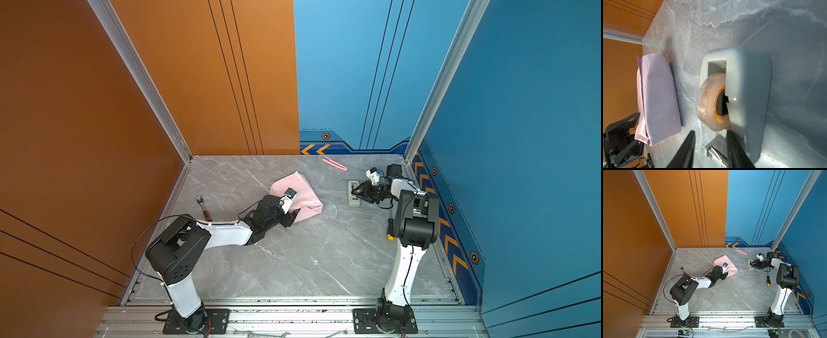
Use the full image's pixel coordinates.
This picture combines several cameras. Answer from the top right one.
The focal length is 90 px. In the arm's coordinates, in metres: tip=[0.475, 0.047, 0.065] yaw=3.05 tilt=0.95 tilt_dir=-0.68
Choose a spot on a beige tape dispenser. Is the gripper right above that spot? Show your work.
Beige tape dispenser: pixel (749, 87)
Going straight down, the gripper lands at: (721, 129)
Gap right in the image ≈ 0.038 m
Gap up in the image ≈ 0.047 m
Image right, in the arm's axes = (cos(yaw), sin(yaw)) = (cos(3.05), sin(3.05)) = (-0.996, 0.091)
Image up, in the arm's axes = (-sin(yaw), cos(yaw)) = (-0.091, -0.996)
Move = gap right × image right + gap up × image up = 0.038 × (-0.996, 0.091) + 0.047 × (-0.091, -0.996) = (-0.042, -0.043) m
Goal = tip + move = (0.475, 0.047) + (-0.042, -0.043) = (0.433, 0.004) m
Distance to move = √((-0.042)² + (-0.043)²) = 0.060 m
Lined up (within 0.02 m)? 0.060 ≥ 0.02, so no
